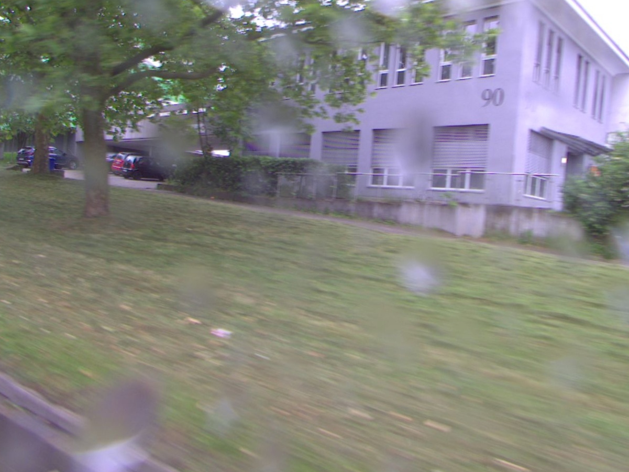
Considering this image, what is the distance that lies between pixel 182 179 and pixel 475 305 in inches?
864

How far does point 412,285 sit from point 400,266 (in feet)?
4.64

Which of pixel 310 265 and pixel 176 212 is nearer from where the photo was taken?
pixel 310 265

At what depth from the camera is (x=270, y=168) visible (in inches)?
854

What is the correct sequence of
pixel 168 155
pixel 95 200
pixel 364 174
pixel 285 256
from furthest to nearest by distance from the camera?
pixel 168 155, pixel 364 174, pixel 95 200, pixel 285 256

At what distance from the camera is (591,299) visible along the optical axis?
256 inches

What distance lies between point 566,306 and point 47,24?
630cm

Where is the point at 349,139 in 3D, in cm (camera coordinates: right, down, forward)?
(151, -400, 2201)

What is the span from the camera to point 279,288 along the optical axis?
6.61 metres

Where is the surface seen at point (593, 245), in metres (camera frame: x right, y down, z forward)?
(7.68, 0.26, 13.49)

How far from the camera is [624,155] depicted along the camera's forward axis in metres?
13.4

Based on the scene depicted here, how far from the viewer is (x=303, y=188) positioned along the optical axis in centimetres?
2058

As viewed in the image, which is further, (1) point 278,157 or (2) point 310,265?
(1) point 278,157

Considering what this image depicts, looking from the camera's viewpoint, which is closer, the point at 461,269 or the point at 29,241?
the point at 461,269

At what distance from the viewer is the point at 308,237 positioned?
1092cm

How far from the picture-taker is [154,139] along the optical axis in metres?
35.2

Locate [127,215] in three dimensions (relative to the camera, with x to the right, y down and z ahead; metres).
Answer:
(-4.65, -0.52, 13.58)

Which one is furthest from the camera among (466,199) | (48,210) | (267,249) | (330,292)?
(466,199)

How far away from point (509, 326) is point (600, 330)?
1.04 meters

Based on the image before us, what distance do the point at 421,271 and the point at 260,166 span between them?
15.3m

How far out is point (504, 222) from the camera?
15.3 meters

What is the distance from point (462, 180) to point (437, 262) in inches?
395

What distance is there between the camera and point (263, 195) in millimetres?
22087
